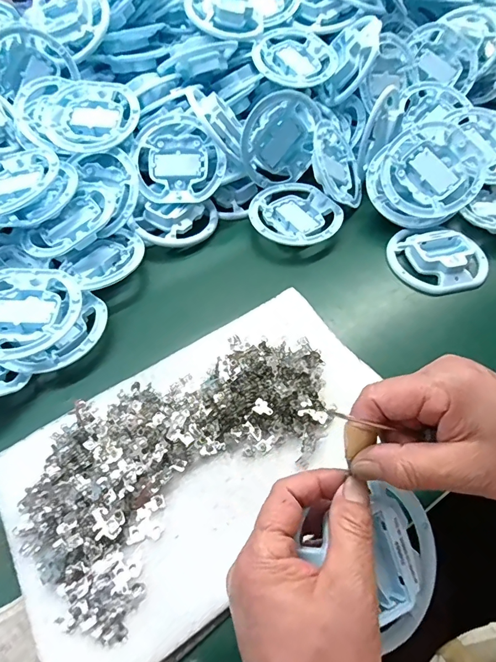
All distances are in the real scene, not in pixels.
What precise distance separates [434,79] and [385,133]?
0.541 feet

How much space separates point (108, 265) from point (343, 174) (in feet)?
1.01

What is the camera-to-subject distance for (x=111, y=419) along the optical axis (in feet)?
1.06

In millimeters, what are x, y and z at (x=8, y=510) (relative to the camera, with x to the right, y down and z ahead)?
(-174, 130, 300)

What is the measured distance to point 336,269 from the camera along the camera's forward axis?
0.47m

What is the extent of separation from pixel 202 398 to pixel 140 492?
0.09m

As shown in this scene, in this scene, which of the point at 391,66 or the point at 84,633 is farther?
the point at 391,66

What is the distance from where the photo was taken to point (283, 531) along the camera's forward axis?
219mm

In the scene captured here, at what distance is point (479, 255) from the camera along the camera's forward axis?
0.47 metres

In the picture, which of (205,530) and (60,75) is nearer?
(205,530)

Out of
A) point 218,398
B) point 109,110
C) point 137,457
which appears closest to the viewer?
point 137,457

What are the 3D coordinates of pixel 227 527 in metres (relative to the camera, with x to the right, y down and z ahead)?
(-0.015, 0.140, 0.295)

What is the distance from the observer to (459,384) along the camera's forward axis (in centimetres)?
21.2

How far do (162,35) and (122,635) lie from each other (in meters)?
0.72

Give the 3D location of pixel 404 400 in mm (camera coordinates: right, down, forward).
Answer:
(84, 38, 222)

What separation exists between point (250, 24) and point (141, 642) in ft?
2.16

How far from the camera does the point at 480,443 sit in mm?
206

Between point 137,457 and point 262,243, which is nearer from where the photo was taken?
point 137,457

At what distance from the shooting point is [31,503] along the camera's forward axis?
0.956ft

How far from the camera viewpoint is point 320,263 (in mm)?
470

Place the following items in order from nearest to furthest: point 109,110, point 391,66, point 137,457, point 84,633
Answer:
point 84,633 < point 137,457 < point 109,110 < point 391,66

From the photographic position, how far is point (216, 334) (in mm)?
394

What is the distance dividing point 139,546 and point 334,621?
5.90 inches
